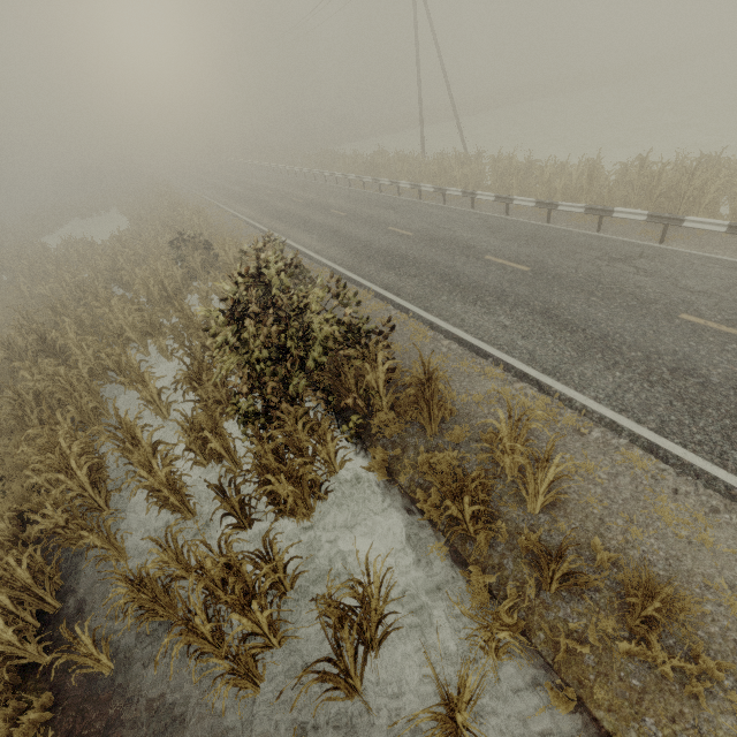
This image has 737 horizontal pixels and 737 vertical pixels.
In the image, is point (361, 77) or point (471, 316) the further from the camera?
point (361, 77)

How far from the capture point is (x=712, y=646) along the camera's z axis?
4180mm

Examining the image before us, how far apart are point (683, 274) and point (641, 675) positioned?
378 inches

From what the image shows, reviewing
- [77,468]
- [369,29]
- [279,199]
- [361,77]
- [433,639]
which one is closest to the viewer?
[433,639]

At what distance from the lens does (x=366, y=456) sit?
752 centimetres

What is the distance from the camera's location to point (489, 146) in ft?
104

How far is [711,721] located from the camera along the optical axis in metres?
3.76

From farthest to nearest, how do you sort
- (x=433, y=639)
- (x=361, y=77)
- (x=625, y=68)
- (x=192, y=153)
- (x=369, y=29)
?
(x=192, y=153)
(x=361, y=77)
(x=369, y=29)
(x=625, y=68)
(x=433, y=639)

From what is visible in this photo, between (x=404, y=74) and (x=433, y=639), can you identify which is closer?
(x=433, y=639)

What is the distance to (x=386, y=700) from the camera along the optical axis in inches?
181

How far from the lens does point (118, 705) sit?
496cm

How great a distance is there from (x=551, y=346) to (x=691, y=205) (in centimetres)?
872

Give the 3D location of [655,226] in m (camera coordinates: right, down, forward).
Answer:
(9.91, -4.91, 12.71)

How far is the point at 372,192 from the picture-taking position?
23.0 metres

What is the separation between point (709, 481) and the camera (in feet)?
18.2

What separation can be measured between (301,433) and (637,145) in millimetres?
29776

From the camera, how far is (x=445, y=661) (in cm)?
483

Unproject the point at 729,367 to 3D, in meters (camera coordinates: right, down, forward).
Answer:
(6.78, -0.01, 6.92)

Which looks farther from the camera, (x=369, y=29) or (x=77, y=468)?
(x=369, y=29)

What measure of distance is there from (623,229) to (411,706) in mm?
14956
